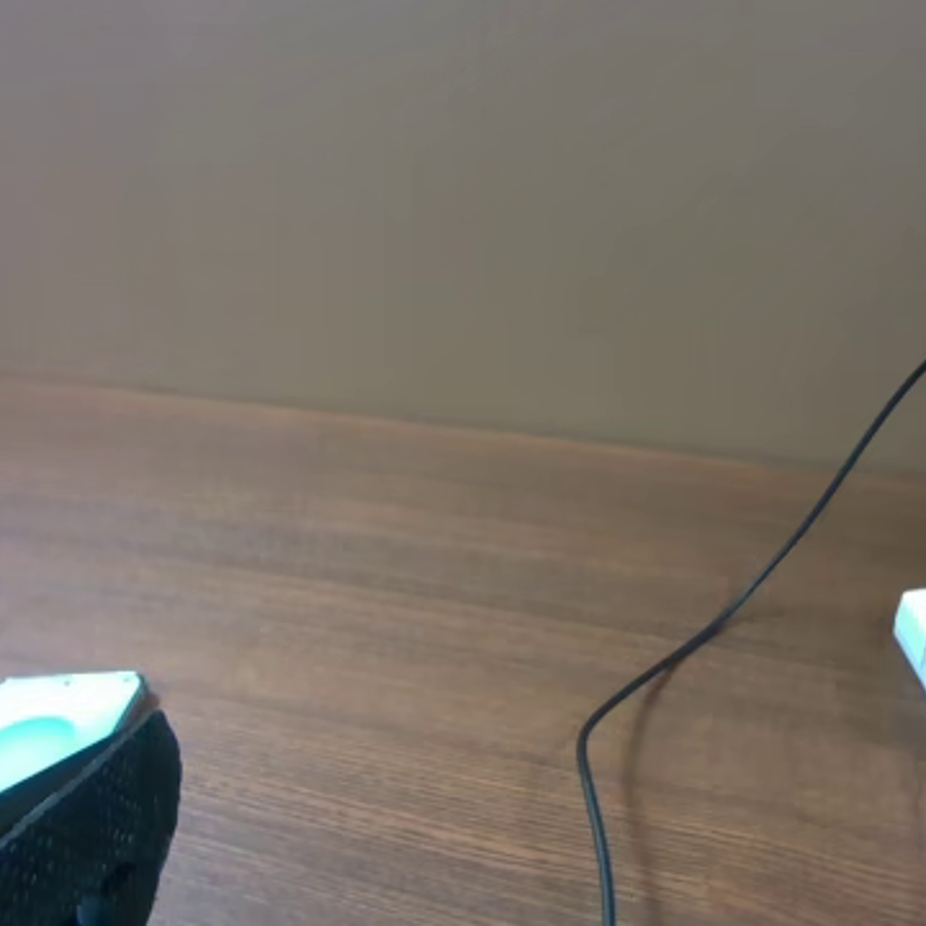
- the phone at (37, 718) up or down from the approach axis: down
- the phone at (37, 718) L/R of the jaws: left
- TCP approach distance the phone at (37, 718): 7.7 inches
